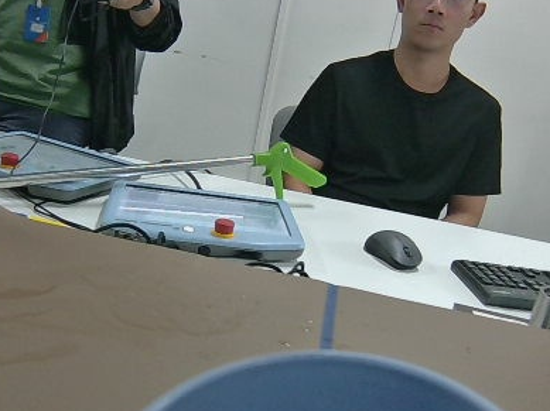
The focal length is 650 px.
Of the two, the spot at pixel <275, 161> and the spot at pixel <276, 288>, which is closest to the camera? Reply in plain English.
The spot at pixel <276, 288> is closest.
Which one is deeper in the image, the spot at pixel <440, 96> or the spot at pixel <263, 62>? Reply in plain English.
Looks like the spot at pixel <263, 62>.
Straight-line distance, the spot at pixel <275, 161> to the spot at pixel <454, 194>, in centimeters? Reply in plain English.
Looks like 58 cm.
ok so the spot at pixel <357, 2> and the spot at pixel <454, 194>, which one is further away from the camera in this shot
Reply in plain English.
Probably the spot at pixel <357, 2>.
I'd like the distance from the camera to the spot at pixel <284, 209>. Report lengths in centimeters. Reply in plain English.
109 cm or so.
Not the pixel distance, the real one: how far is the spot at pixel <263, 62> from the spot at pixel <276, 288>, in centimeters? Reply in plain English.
Roughly 198 cm.
